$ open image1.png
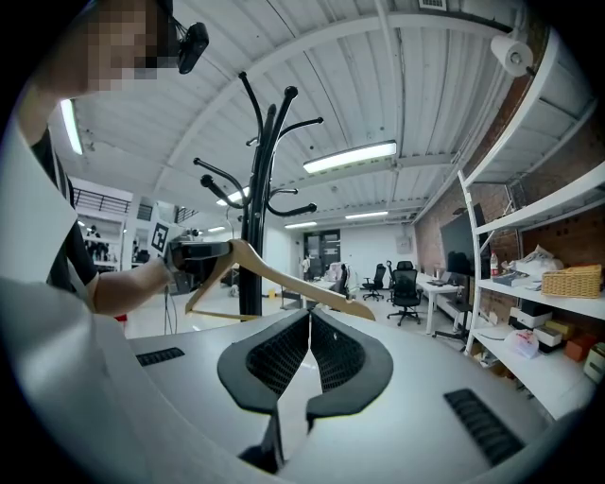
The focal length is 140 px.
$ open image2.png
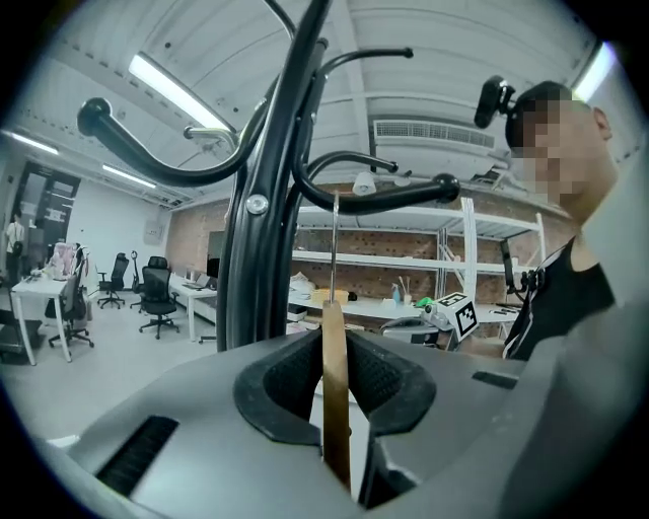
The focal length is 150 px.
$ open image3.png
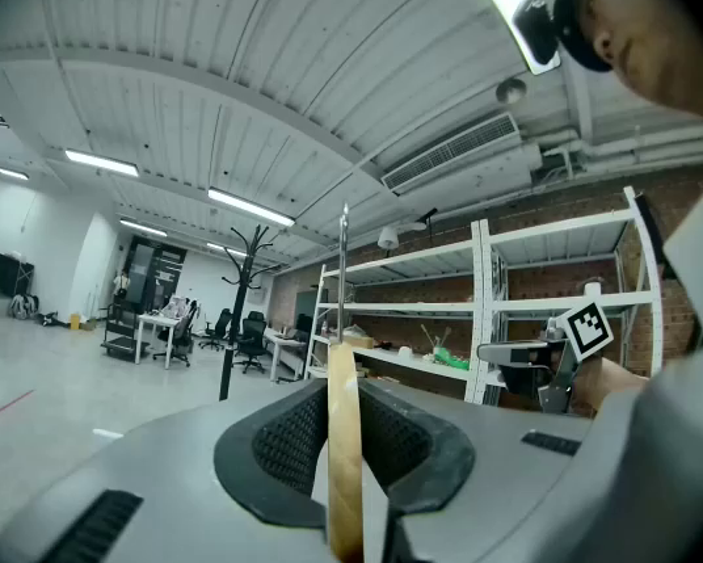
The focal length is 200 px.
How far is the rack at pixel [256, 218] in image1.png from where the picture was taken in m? 0.29 metres.
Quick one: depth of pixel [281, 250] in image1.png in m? 4.73 metres.
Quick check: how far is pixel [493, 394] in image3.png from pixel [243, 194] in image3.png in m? 3.79 metres.
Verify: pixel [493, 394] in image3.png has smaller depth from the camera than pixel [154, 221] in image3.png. Yep.
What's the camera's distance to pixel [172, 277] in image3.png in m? 4.57 metres.
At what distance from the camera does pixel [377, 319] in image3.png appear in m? 2.59 metres.
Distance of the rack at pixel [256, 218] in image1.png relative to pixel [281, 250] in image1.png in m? 4.52 metres.
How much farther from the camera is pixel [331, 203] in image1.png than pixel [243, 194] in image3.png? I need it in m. 1.45 metres.
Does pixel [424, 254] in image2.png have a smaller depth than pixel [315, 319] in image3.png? Yep.
